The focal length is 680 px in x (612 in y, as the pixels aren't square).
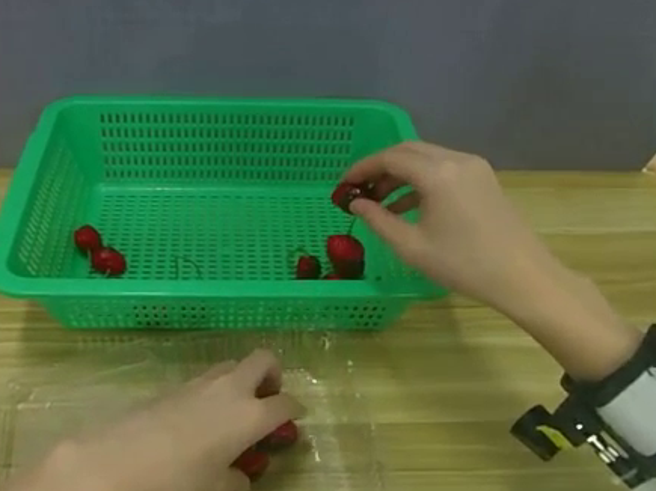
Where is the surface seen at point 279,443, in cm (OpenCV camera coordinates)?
(-3.6, 15.5, 49.9)

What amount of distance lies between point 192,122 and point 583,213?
40.6 cm

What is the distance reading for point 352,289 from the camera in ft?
1.815

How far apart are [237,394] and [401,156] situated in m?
0.185

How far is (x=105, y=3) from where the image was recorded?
0.542 metres

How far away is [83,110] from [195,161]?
0.124 metres

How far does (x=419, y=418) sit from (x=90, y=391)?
0.247 m

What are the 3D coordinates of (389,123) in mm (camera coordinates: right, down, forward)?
(57, -129, 648)

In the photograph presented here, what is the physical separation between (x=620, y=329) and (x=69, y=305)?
0.376 metres

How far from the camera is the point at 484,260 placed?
1.250 feet

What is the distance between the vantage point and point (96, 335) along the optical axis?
0.547 meters

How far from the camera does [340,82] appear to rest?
0.641 metres

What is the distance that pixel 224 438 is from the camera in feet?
1.282

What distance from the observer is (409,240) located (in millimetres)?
407

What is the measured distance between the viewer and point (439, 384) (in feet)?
1.811

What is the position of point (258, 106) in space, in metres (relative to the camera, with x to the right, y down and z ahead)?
(-0.067, -0.149, 0.639)

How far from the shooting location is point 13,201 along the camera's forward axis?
509 mm

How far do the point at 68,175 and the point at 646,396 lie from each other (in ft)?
1.591
